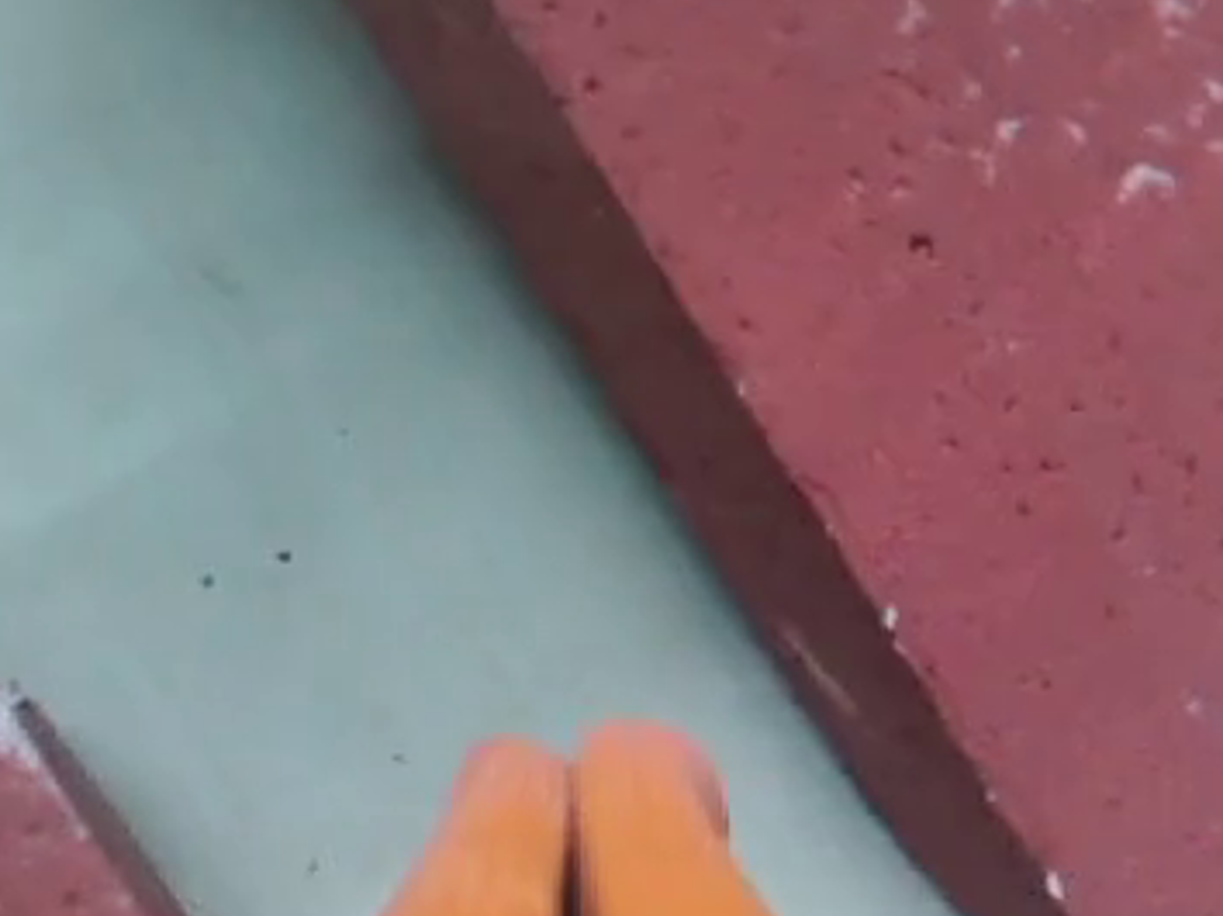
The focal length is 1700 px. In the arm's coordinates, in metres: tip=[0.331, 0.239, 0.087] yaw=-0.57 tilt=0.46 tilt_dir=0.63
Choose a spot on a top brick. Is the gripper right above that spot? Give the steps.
Top brick: pixel (1079, 129)
Where the gripper would land: (427, 720)
Error right in the image ≈ 0.066 m
Error up in the image ≈ 0.070 m
Image right, in the arm's axes = (cos(yaw), sin(yaw)) = (cos(-0.57), sin(-0.57)) = (0.842, -0.540)
Image up, in the arm's axes = (-sin(yaw), cos(yaw)) = (0.540, 0.842)
Move = error right · image right + error up · image up = 0.066 · (0.842, -0.540) + 0.070 · (0.540, 0.842) = (0.093, 0.023) m
New position = tip + move = (0.331, 0.239) + (0.093, 0.023) = (0.424, 0.262) m
Distance to move = √(0.093² + 0.023²) = 0.096 m
Lined up (within 0.02 m)? 0.096 ≥ 0.02, so no
